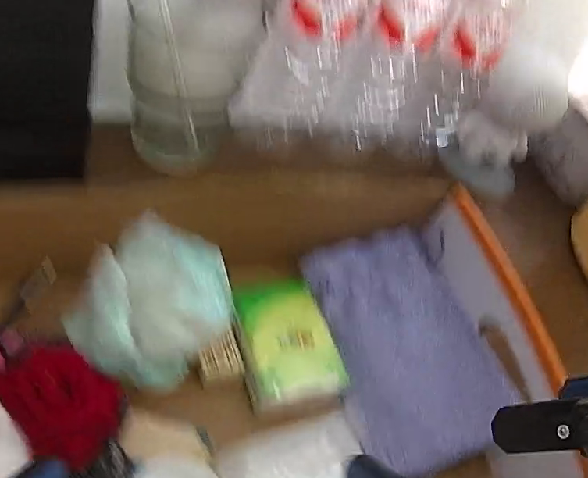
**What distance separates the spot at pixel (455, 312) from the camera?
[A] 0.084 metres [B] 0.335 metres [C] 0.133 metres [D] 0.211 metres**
B

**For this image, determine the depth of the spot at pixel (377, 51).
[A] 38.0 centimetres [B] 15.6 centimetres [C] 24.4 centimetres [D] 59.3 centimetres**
A

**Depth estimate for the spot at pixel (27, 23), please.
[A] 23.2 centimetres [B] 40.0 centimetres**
A

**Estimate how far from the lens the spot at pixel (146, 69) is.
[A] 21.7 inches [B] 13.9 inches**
B

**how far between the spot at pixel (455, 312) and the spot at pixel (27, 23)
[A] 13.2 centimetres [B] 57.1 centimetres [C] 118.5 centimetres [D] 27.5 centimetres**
D

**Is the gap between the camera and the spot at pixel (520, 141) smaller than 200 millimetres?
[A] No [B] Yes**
A

